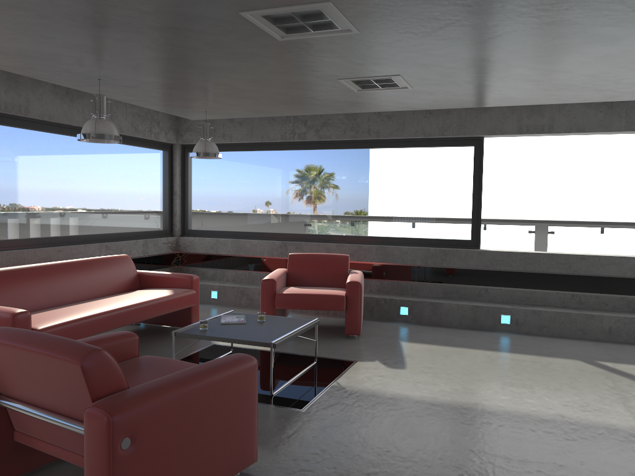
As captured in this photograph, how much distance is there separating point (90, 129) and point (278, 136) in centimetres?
361

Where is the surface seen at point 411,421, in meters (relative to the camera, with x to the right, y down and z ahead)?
(0.67, 1.31, 3.91)

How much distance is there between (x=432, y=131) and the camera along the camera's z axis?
7.37 metres

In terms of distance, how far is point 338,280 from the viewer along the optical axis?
7.02 meters

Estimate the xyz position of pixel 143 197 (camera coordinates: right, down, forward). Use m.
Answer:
(-2.63, -0.61, 8.30)

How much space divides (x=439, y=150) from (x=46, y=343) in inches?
237

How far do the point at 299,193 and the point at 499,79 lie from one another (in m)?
4.06

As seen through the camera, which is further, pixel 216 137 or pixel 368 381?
pixel 216 137

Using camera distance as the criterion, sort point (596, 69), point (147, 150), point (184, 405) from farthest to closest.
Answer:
point (147, 150), point (596, 69), point (184, 405)

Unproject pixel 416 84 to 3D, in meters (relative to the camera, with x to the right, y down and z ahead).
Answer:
(0.90, -1.40, 5.02)

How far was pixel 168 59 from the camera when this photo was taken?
4.27 meters

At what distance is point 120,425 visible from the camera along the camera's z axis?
2311 mm

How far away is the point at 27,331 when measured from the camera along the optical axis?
8.84ft

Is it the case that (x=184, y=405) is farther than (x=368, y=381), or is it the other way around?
(x=368, y=381)

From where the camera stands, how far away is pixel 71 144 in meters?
6.96

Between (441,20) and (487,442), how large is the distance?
8.78ft

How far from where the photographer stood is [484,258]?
23.7 ft

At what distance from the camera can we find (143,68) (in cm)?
458

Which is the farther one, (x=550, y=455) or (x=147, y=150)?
(x=147, y=150)

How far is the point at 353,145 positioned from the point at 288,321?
3520 millimetres

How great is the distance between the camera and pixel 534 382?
485cm

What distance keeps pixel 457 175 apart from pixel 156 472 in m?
5.94

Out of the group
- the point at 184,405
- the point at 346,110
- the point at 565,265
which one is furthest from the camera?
the point at 565,265
